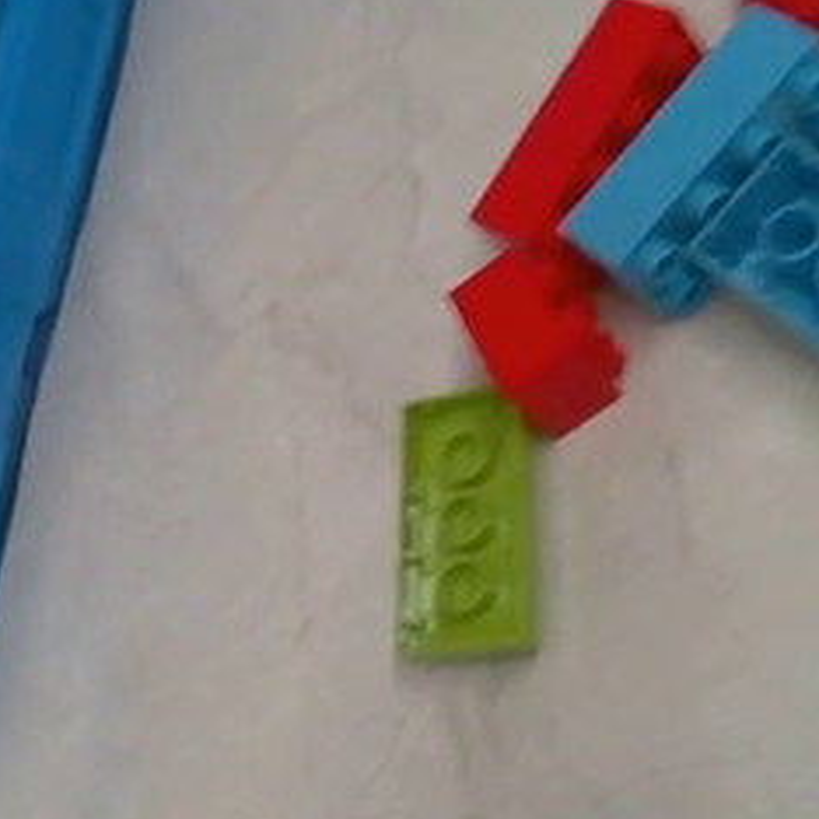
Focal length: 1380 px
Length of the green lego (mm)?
approx. 65 mm
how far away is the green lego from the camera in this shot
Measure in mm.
approx. 323 mm
